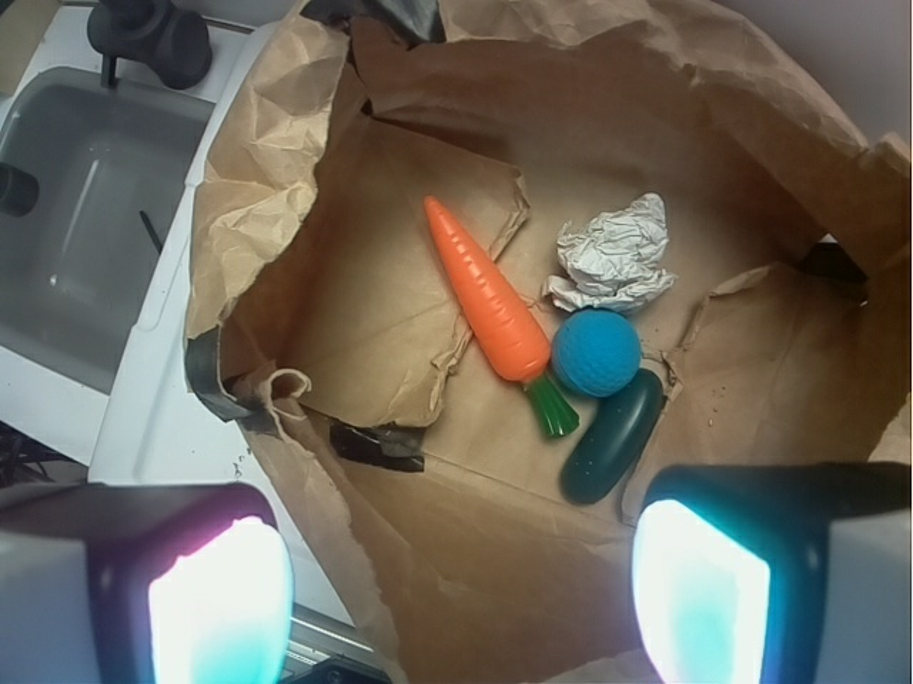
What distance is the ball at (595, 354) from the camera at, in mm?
It's about 199 mm away.
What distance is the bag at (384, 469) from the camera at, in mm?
It's about 228 mm away.
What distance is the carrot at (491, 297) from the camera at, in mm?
It's about 206 mm away.
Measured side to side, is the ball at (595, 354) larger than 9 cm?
no
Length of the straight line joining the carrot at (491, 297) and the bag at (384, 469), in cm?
roughly 9.7 cm
